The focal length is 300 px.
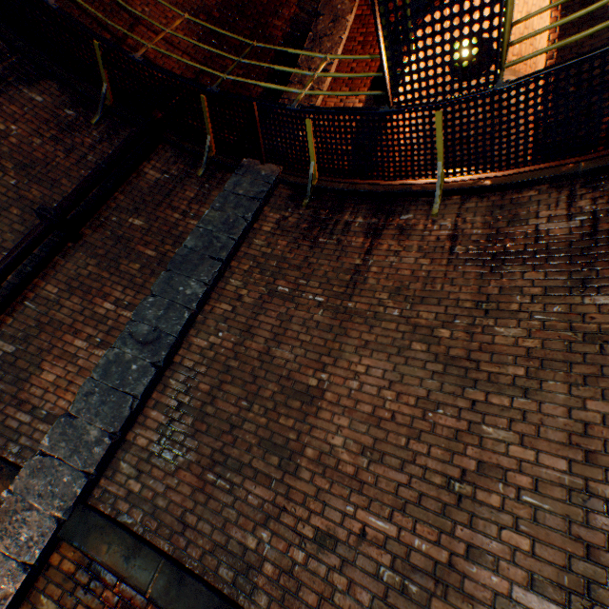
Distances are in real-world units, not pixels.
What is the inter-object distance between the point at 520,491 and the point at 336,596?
153 cm

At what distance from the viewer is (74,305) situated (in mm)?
3902

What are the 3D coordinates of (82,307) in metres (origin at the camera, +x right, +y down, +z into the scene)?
(-2.85, 0.04, 3.90)

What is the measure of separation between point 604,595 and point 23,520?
14.4 feet

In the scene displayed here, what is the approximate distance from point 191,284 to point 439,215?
3.29 metres

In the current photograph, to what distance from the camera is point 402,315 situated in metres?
3.30

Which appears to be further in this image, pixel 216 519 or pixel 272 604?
pixel 216 519

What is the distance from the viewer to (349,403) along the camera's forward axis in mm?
2973

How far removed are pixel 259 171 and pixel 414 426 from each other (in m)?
4.21

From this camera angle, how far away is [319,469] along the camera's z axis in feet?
9.00

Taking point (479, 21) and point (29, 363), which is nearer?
point (479, 21)

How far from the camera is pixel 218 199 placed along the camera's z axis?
459 cm

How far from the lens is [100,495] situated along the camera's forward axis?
302 cm

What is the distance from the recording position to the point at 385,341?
321 cm

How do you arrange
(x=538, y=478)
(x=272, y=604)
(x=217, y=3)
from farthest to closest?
1. (x=217, y=3)
2. (x=272, y=604)
3. (x=538, y=478)

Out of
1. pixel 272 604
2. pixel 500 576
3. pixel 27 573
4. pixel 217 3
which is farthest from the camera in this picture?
pixel 217 3

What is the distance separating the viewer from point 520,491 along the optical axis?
2.11 metres

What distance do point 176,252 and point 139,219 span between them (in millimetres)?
1002

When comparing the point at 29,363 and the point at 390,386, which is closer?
the point at 390,386

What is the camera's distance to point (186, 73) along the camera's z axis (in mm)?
5676

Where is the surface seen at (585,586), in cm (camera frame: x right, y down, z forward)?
(162, 163, 175)

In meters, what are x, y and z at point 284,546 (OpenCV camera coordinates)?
(-0.16, 2.00, 2.51)

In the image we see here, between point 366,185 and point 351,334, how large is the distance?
7.88ft
